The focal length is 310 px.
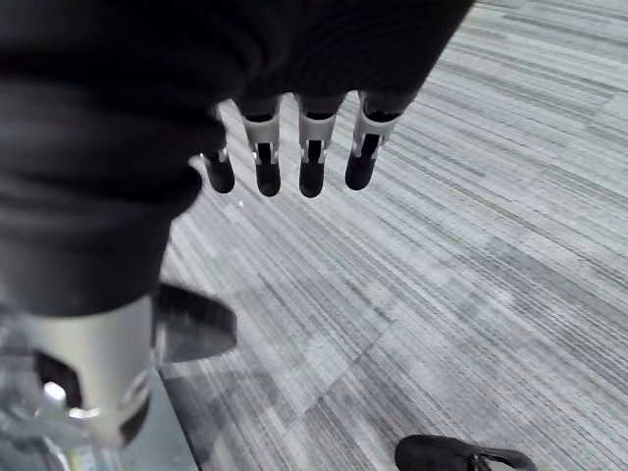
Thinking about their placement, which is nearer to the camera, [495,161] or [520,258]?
[520,258]

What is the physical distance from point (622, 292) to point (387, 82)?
1.774 ft

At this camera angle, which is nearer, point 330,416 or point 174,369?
point 330,416

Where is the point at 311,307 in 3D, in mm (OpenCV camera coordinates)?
(8, 102, 574)

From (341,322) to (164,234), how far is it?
0.495 metres

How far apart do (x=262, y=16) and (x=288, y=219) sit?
24.52 inches

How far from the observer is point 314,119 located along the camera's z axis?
0.450ft

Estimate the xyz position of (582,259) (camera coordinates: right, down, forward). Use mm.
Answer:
(403, 9, 450)

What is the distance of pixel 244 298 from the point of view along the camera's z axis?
2.088ft

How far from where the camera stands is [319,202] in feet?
2.173

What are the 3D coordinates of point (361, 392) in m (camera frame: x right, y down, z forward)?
(0.086, 0.222, 0.489)

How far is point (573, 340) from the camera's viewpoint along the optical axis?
0.418m

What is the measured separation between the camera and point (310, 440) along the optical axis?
0.494m

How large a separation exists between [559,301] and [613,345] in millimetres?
78

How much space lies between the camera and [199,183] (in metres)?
0.075

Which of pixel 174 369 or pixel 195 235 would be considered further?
pixel 195 235

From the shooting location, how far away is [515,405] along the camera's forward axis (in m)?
0.416

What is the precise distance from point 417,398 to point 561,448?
0.176m

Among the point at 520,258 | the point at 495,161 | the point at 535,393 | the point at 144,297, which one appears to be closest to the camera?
the point at 144,297

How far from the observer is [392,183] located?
0.612m

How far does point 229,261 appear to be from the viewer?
0.689 metres

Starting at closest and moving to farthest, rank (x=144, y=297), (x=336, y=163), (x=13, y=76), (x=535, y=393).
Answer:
(x=13, y=76), (x=144, y=297), (x=535, y=393), (x=336, y=163)

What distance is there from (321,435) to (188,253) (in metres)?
0.494
